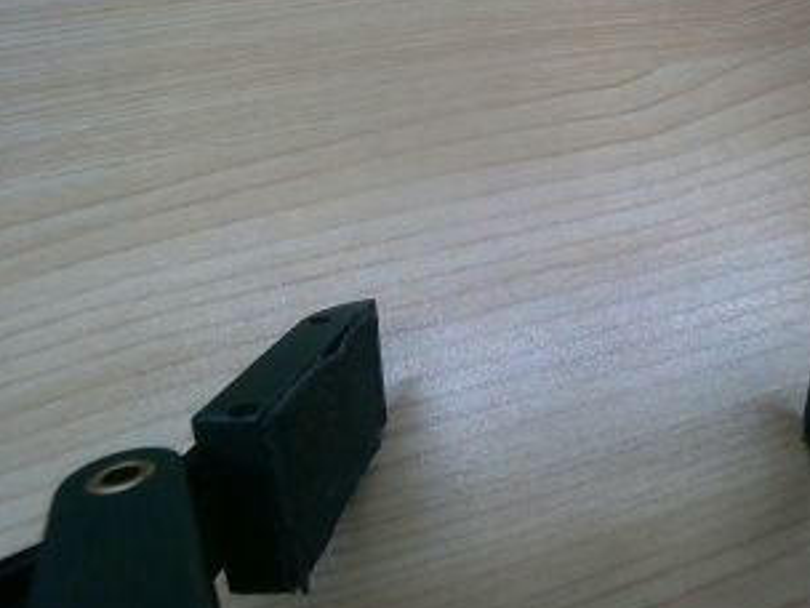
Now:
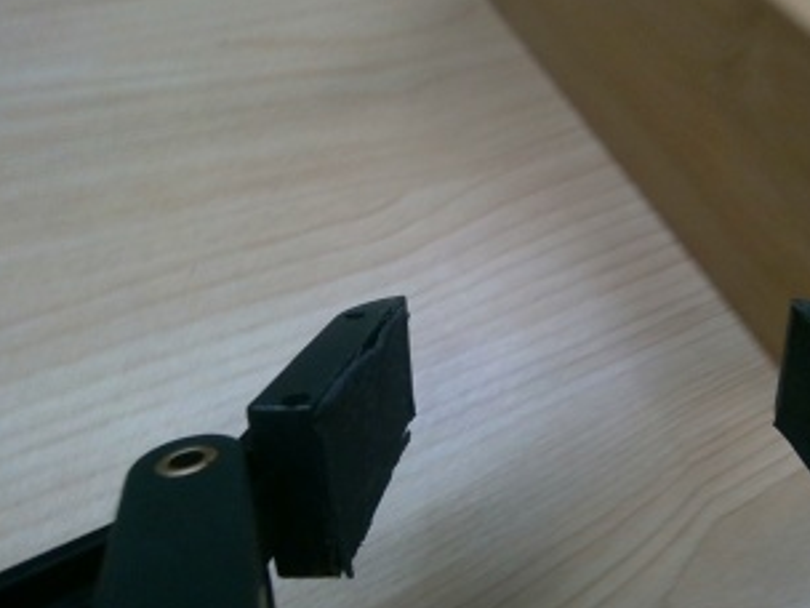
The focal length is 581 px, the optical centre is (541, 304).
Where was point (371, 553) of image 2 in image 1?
[628, 461]
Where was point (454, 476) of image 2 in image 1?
[726, 389]
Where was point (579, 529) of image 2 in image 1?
out of view
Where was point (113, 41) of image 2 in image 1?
out of view
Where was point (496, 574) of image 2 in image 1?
[781, 516]
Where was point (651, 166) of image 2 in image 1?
out of view
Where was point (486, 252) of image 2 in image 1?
[759, 138]
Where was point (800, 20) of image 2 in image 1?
out of view
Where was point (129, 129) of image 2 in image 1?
out of view
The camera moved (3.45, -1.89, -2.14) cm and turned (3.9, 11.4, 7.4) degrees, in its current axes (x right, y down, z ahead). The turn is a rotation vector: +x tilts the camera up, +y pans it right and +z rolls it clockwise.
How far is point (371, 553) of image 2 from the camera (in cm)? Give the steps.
In image 1: (628, 461)
Lens distortion: small
Corrected for the turn = (628, 461) rotated by (-3.9, -11.4, -7.4) degrees = (535, 497)
Disparity in x = 535 - 371 = 164 px
Pixels from centre = 535 - 541 = -6 px
Depth = (focal length * move right - pixels from centre * move ahead) / disparity = (581 * 3.45 - (-6) * (-2.14)) / 164 = (2004.45 - 12.84) / 164 = 1991.61 / 164 = 12.1 cm
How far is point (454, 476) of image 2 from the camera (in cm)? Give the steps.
In image 1: (726, 389)
Lens distortion: small
Corrected for the turn = (726, 389) rotated by (-3.9, -11.4, -7.4) degrees = (618, 409)
Disparity in x = 618 - 454 = 164 px
Pixels from centre = 618 - 541 = 77 px
Depth = (focal length * move right - pixels from centre * move ahead) / disparity = (581 * 3.45 - 77 * (-2.14)) / 164 = (2004.45 - (-164.78)) / 164 = 2169.23 / 164 = 13.2 cm
